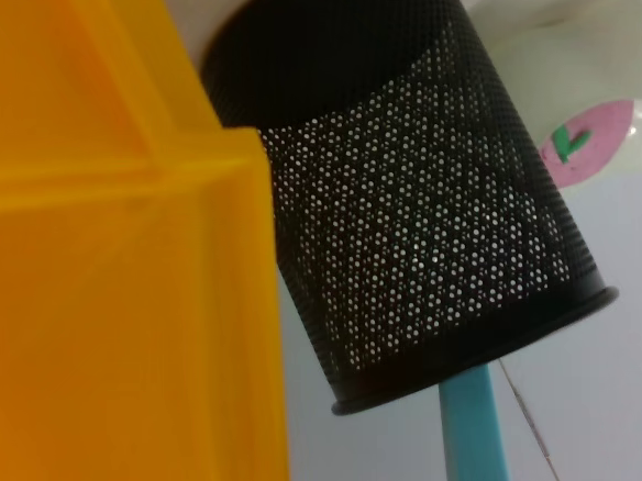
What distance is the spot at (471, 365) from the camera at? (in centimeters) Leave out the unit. 14.8
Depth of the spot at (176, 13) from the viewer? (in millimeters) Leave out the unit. 167
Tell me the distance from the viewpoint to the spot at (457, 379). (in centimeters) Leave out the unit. 15.1
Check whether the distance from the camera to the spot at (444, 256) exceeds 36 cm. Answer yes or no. No.
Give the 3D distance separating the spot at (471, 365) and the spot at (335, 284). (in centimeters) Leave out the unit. 3.9
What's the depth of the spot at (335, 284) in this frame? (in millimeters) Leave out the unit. 167
